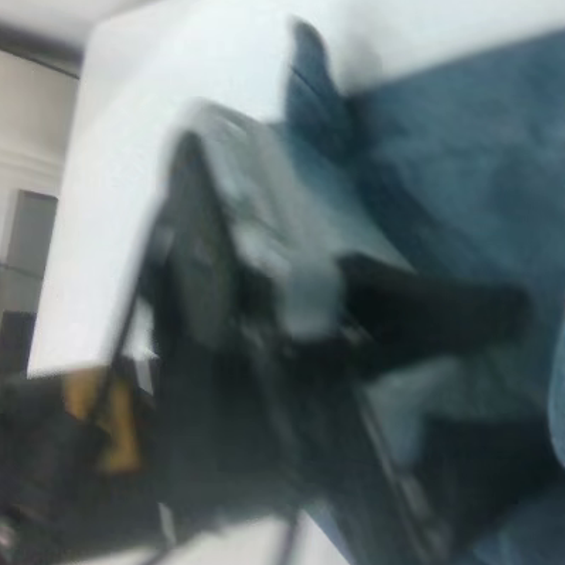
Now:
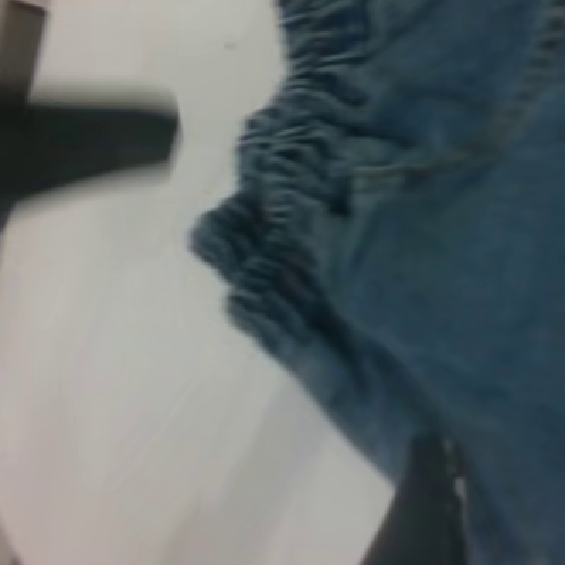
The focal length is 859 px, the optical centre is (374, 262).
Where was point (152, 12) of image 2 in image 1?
[152, 191]
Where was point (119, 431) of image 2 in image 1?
out of view
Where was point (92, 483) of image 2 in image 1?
out of view
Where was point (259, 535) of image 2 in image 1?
out of view
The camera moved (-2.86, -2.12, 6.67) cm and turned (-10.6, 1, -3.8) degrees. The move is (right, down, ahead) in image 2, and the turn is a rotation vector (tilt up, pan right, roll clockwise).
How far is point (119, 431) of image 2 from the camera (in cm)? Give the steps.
Same point in image 1: out of view, so can't triangulate
Depth ~ 56.5 cm
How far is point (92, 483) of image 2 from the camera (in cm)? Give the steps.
Same point in image 1: out of view, so can't triangulate
Depth ~ 58.9 cm
